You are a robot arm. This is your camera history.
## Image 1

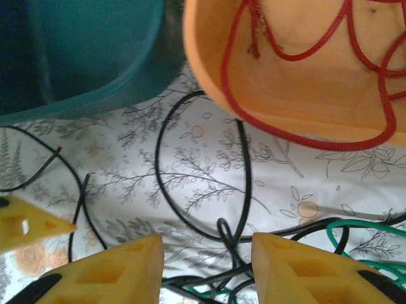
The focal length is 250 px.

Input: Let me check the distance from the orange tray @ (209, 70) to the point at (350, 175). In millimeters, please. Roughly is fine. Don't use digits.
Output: one hundred twelve millimetres
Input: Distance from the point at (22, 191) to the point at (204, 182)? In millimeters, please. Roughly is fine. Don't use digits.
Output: one hundred eighty-three millimetres
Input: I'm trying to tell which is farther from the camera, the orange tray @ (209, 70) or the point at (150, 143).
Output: the point at (150, 143)
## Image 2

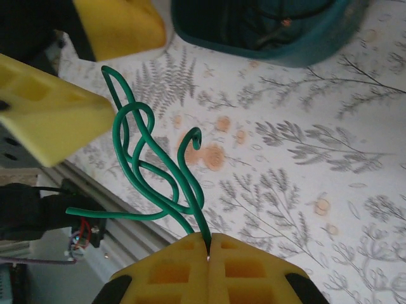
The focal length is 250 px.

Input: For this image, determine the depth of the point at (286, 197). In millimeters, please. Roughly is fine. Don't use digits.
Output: two hundred eighteen millimetres
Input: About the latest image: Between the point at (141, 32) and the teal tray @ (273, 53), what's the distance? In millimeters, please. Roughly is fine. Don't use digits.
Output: eighty-four millimetres
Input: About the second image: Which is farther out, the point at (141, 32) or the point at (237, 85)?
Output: the point at (237, 85)
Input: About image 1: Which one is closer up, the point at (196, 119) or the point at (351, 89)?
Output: the point at (351, 89)
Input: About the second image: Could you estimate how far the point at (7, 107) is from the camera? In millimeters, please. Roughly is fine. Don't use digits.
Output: eighty-eight millimetres
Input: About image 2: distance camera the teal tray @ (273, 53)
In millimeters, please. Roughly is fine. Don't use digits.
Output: one hundred sixty millimetres
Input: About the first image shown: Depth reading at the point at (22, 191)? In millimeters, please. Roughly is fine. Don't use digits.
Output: two hundred thirty-six millimetres
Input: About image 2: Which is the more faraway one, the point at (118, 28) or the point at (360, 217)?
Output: the point at (360, 217)
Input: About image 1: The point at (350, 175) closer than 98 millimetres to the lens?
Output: nope
